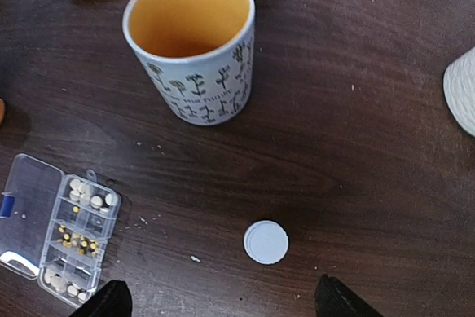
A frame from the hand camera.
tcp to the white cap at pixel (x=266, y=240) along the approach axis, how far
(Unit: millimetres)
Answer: Approx. 79 millimetres
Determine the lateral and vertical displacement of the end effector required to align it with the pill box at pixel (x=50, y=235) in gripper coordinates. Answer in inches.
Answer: Left 7 inches / down 4 inches
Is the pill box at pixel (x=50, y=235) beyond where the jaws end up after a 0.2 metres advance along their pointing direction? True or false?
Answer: False
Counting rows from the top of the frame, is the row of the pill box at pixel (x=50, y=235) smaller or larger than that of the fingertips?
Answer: Smaller
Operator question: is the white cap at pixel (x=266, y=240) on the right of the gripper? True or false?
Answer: True
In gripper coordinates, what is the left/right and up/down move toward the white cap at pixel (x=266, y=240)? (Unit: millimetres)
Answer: Right 31 millimetres / down 44 millimetres
